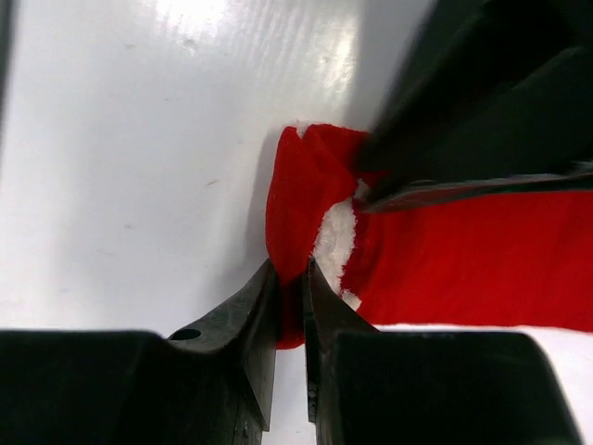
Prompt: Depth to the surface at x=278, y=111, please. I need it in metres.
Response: around 0.140 m

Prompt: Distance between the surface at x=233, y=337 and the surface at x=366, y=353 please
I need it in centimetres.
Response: around 4.5 cm

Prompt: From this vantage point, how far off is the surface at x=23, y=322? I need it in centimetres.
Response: around 15.8 cm

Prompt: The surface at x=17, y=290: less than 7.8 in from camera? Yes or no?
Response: yes

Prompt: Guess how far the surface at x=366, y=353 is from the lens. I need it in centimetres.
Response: around 3.3 cm

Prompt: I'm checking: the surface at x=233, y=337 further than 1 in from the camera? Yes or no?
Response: yes

